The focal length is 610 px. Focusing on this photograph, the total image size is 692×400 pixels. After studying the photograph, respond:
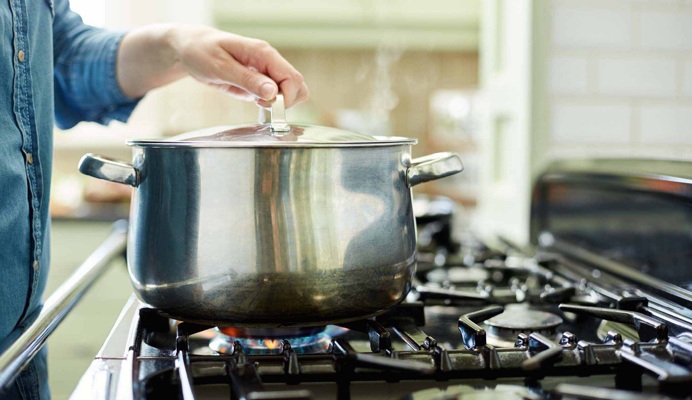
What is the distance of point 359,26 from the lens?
417 centimetres

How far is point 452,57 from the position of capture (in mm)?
5246

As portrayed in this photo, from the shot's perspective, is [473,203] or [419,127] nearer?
[473,203]

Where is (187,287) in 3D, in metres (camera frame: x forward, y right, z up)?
(0.46, -0.12, -0.07)

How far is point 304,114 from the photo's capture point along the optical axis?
4.20m

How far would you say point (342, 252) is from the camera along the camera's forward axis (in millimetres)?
458

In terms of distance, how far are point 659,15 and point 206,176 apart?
1.07 metres

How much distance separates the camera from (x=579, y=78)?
46.9 inches

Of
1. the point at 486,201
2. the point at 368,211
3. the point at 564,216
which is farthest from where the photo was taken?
the point at 486,201

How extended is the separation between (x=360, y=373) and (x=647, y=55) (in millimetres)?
1026

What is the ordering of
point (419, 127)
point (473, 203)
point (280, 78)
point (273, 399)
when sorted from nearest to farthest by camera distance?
point (273, 399) → point (280, 78) → point (473, 203) → point (419, 127)

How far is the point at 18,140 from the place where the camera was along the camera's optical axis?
22.3 inches

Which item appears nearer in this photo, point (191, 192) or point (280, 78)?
point (191, 192)

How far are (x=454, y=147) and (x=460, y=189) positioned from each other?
0.67 metres

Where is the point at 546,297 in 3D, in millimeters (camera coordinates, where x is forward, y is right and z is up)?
(623, 205, -99)

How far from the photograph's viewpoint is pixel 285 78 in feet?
1.98

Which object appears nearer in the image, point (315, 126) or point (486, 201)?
point (315, 126)

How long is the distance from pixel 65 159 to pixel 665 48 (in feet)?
9.25

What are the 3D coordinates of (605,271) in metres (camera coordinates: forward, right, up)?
(0.75, 0.32, -0.09)

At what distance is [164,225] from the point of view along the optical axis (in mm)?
473

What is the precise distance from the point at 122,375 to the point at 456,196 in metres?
4.34

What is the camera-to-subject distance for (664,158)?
0.81 metres

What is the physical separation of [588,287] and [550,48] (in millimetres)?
660
